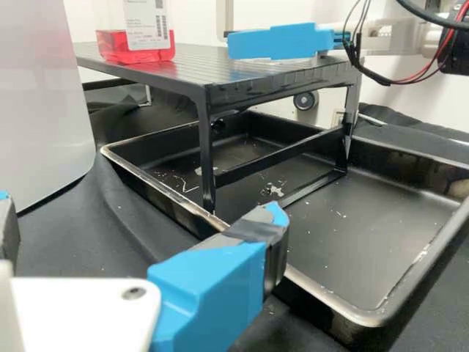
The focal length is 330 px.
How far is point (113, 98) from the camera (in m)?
0.81
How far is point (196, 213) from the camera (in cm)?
29.5
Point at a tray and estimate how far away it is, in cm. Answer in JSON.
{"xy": [370, 232], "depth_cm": 33.2}
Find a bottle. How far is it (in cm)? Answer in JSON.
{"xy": [134, 32], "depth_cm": 34.9}
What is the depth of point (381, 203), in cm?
38.0
